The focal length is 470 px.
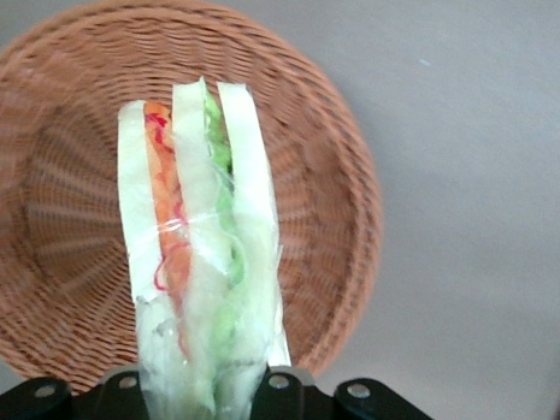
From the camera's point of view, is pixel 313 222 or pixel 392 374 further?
pixel 392 374

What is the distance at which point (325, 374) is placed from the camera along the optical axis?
0.38 meters

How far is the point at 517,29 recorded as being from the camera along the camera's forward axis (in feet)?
1.06

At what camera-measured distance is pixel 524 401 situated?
388mm

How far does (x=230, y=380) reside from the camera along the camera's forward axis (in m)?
0.11

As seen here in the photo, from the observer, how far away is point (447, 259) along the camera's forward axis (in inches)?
14.25

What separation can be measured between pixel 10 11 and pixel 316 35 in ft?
0.73

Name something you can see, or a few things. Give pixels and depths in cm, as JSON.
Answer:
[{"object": "basket", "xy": [46, 211], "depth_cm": 34.0}, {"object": "sandwich", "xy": [195, 259], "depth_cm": 12.7}]

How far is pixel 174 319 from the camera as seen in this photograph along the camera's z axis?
0.12 m

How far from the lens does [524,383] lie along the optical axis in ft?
1.26

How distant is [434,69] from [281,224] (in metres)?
0.15

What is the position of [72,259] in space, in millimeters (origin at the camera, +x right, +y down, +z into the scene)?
(-158, 38, 348)

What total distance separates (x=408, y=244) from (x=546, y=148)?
0.12 meters

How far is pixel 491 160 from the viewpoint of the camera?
345mm

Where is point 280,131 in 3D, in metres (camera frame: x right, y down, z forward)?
(0.000, -0.054, 0.323)

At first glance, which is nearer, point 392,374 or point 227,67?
point 227,67

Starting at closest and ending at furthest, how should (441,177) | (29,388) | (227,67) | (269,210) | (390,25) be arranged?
(29,388)
(269,210)
(227,67)
(390,25)
(441,177)

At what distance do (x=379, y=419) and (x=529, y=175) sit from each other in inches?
11.79
